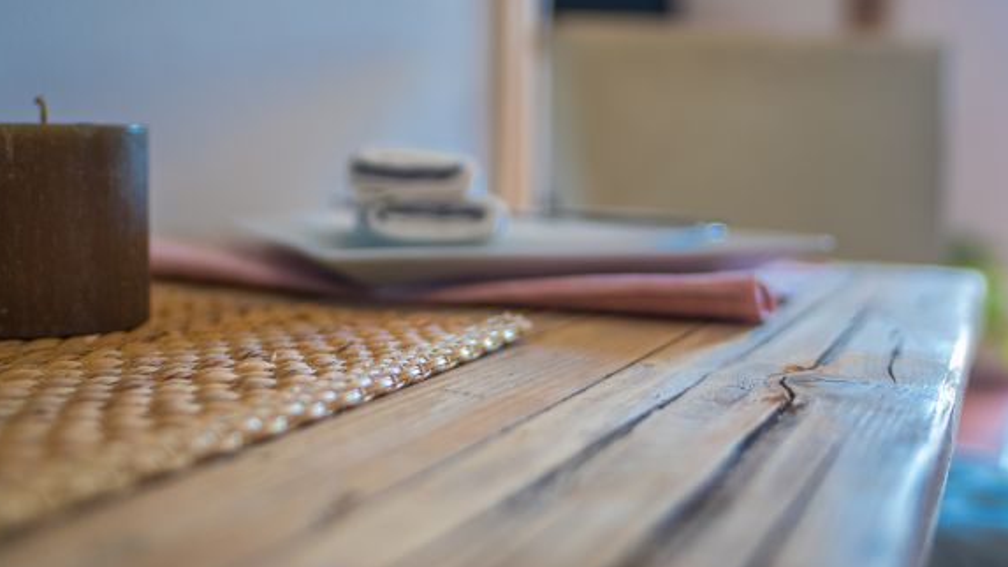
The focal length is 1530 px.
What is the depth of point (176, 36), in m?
1.04
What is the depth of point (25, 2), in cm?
91.9
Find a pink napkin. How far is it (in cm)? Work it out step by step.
Pixel: (514, 291)
Edge pixels: (150, 265), (773, 301)
Apparent span = √((773 - 150)² + (301 - 265)²) = 624 px
Physical span ≈ 33.4 cm
Depth = focal length × physical span / apparent span = 1530 × 33.4 / 624 = 81.9 cm
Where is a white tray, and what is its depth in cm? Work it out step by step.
Pixel: (528, 249)
Edge pixels: (243, 238), (829, 249)
Apparent span = √((829 - 243)² + (249 - 238)²) = 586 px
Physical span ≈ 33.4 cm
Depth = focal length × physical span / apparent span = 1530 × 33.4 / 586 = 87.2 cm
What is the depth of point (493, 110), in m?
1.58
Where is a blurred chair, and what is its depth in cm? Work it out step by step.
Pixel: (753, 132)
Edge pixels: (556, 97), (940, 164)
Apparent span = √((940 - 556)² + (164 - 97)²) = 390 px
Physical span ≈ 38.8 cm
Depth = focal length × physical span / apparent span = 1530 × 38.8 / 390 = 152.2 cm
